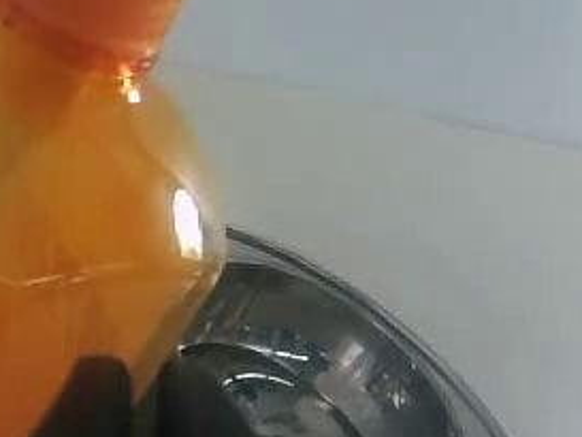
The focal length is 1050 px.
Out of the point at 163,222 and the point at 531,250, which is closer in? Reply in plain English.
The point at 163,222, it seems.

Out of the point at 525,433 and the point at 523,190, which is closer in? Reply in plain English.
The point at 525,433, it seems.

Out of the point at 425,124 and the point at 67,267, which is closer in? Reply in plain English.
The point at 67,267, it seems.

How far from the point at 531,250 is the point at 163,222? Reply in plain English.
I get 73.7 centimetres.

